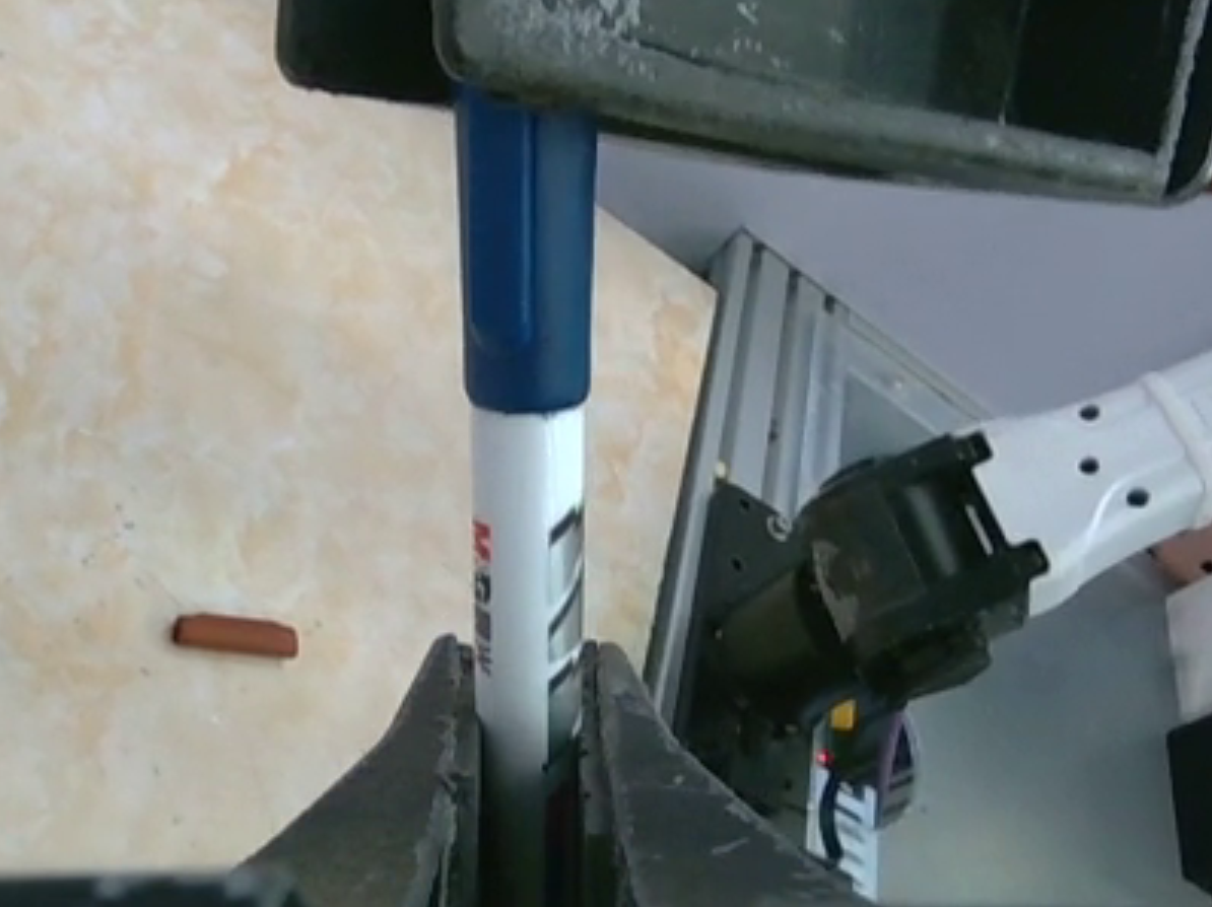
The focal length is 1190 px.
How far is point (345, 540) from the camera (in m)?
0.464
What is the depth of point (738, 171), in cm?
71.8
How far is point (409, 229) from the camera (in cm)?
57.5
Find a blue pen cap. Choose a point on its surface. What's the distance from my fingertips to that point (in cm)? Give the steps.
Where the fingertips would meet: pixel (541, 672), depth ≈ 14.9 cm
Blue pen cap: pixel (528, 165), depth ≈ 8.9 cm
Forward = object depth - fingertip depth = 8.9 - 14.9 = -6.0 cm
Right of the fingertips ≈ -0.1 cm
Down from the fingertips ≈ -4.6 cm
Straight-line distance = √(forward² + right² + down²) = √((-6.0)² + (-0.1)² + (-4.6)²) = 7.6 cm
